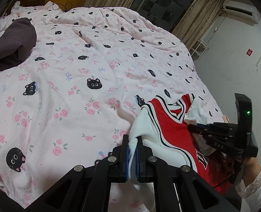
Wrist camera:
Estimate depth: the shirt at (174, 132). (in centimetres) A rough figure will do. I'd estimate 18 centimetres.
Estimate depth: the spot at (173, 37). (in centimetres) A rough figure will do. I'd estimate 77 centimetres.
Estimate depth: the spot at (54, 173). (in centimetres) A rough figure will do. I'd estimate 7 centimetres.
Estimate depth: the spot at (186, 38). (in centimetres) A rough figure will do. I'd estimate 159 centimetres.
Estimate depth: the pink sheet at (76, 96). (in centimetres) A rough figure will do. I'd estimate 16 centimetres.
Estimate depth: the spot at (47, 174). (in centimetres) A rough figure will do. I'd estimate 7 centimetres.
